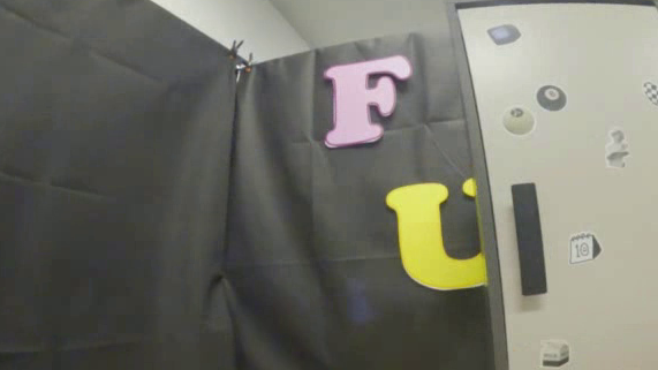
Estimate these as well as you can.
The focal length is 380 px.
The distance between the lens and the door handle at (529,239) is 438 millimeters.
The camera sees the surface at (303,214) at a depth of 1206 millimeters.
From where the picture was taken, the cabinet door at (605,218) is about 401 millimeters away.
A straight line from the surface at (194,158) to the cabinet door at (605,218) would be 1221 millimeters long.
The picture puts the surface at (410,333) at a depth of 966 millimeters.
